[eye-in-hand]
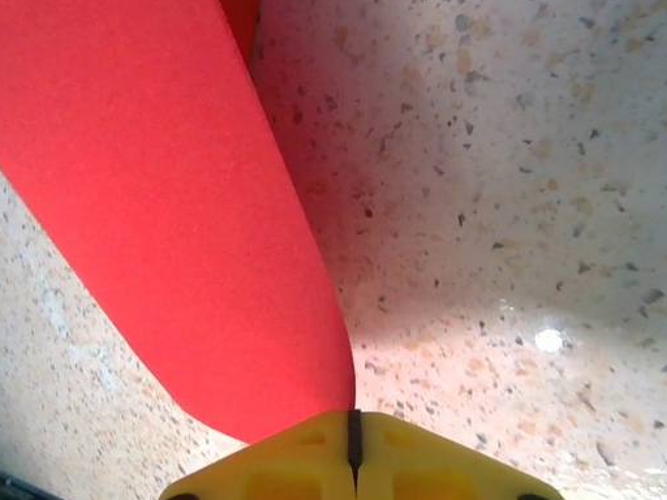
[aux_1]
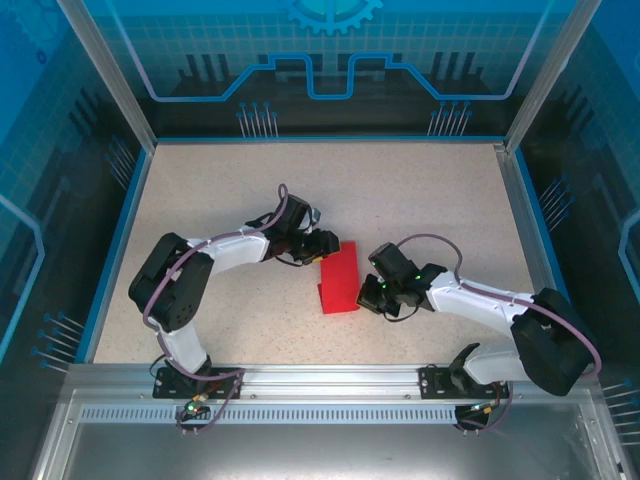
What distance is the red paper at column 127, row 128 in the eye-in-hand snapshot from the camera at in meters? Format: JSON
{"result_m": 0.13}
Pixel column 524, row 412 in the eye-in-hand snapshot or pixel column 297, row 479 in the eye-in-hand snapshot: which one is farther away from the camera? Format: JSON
{"result": "pixel column 524, row 412 in the eye-in-hand snapshot"}
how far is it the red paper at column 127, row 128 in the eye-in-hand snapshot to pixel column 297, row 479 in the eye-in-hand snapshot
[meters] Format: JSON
{"result_m": 0.10}
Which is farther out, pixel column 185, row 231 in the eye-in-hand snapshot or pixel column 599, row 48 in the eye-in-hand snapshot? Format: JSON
{"result": "pixel column 185, row 231 in the eye-in-hand snapshot"}
